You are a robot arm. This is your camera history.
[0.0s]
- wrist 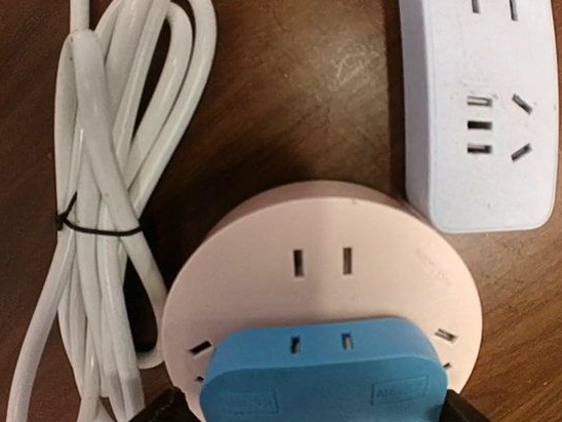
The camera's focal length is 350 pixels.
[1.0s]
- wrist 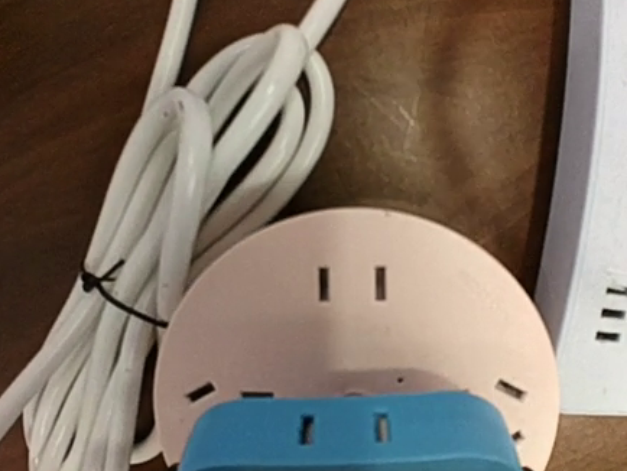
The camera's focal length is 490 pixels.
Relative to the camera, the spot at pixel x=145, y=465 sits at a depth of 15.2 cm.
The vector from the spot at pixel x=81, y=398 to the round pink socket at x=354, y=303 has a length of 9.0 cm.
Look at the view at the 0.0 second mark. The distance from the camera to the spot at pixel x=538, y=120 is 7.5 cm.
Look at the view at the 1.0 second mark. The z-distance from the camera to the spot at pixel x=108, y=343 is 12.6 cm.
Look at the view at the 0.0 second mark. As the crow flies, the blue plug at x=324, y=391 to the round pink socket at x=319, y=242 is 3.7 cm.
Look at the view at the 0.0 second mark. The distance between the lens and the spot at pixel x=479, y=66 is 7.4 cm.
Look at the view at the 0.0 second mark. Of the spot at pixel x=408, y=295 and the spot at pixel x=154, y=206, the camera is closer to the spot at pixel x=408, y=295.
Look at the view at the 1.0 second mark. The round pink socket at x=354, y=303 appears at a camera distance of 10.9 cm.
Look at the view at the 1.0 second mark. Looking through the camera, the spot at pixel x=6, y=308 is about 15.0 cm away.
